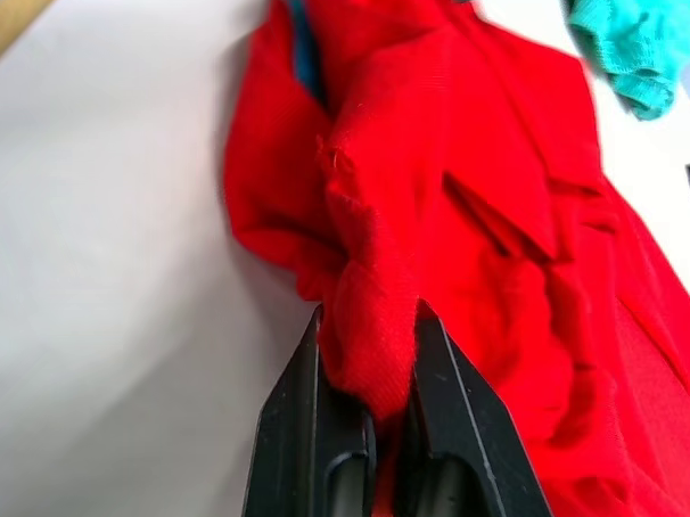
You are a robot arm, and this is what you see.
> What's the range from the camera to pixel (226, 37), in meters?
0.139 m
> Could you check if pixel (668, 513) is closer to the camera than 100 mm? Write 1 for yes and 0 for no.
0
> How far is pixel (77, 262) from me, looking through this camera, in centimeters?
9.2 cm
